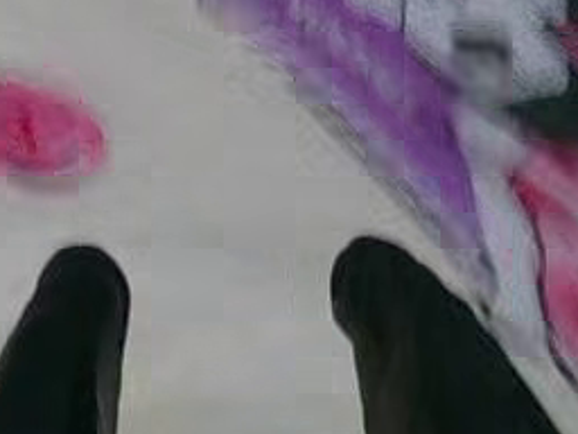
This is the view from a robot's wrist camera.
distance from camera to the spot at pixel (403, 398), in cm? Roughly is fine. That's 9 centimeters.
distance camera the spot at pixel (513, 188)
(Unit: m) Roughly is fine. Its depth is about 0.31 meters.
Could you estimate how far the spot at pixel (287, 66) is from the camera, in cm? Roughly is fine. Roughly 33 centimeters from the viewpoint.
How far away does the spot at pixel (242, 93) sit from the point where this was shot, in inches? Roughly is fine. The spot at pixel (242, 93) sits about 12 inches away.
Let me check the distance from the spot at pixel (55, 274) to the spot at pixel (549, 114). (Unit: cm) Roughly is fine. Close to 27 centimeters.
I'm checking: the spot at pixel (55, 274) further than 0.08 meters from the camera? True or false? true
